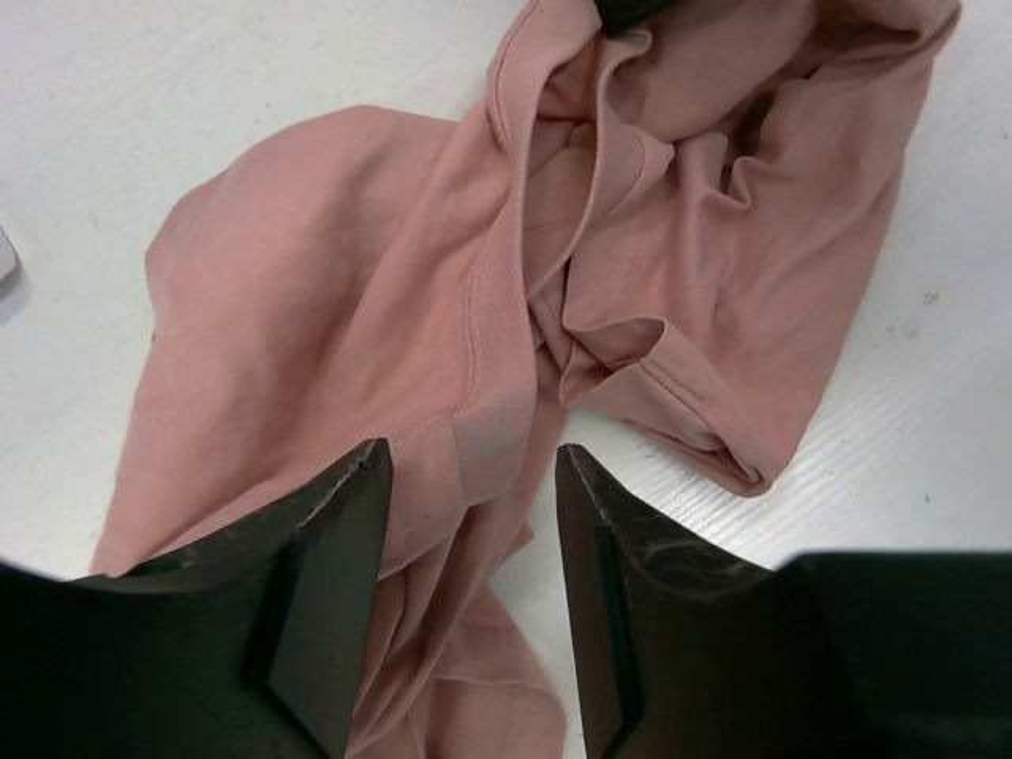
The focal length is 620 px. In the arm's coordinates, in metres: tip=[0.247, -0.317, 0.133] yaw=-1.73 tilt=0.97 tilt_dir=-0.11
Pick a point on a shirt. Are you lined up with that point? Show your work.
Shirt: pixel (350, 269)
Where the gripper would land if it went straight down: (486, 451)
Offset right in the image ≈ -0.045 m
Offset up in the image ≈ 0.058 m
Image right, in the arm's axes = (cos(yaw), sin(yaw)) = (cos(-1.73), sin(-1.73)) = (-0.159, -0.987)
Image up, in the arm's axes = (-sin(yaw), cos(yaw)) = (0.987, -0.159)
Move = offset right × image right + offset up × image up = -0.045 × (-0.159, -0.987) + 0.058 × (0.987, -0.159) = (0.064, 0.035) m
Goal = tip + move = (0.247, -0.317) + (0.064, 0.035) = (0.311, -0.282) m
Distance to move = √(0.064² + 0.035²) = 0.073 m
Lined up (within 0.02 m)? 0.073 ≥ 0.02, so no
